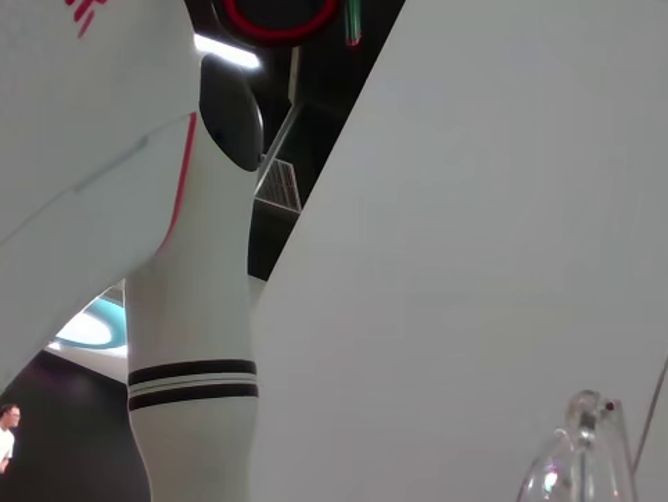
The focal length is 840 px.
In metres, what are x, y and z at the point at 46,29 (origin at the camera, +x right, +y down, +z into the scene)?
(-0.082, -0.063, 0.242)

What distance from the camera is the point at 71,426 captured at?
12.411 feet

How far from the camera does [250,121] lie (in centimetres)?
45.9

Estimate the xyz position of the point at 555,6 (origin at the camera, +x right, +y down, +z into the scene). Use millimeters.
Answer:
(240, -266, 918)

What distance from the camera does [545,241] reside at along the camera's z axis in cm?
82.7

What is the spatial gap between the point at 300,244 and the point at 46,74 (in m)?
0.61

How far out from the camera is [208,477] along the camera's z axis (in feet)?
1.27

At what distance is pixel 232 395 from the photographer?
1.315 feet

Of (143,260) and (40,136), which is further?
(143,260)

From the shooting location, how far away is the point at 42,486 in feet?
12.08

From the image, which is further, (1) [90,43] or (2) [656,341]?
(2) [656,341]

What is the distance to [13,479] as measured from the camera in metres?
3.71

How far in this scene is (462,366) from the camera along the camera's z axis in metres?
0.80

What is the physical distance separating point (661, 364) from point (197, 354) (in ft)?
1.72

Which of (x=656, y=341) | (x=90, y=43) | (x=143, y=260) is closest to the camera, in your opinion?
(x=90, y=43)

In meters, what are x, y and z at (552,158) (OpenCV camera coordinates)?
(0.223, -0.094, 0.856)

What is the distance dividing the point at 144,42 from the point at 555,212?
60.9cm

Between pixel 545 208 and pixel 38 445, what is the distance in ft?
11.21

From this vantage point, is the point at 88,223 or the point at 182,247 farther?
the point at 182,247

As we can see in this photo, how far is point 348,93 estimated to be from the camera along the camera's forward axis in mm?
3217

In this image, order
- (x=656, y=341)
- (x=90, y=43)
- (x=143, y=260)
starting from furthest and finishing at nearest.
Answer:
(x=656, y=341), (x=143, y=260), (x=90, y=43)

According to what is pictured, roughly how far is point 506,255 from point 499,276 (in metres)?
0.02

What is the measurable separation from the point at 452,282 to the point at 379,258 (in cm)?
7.7
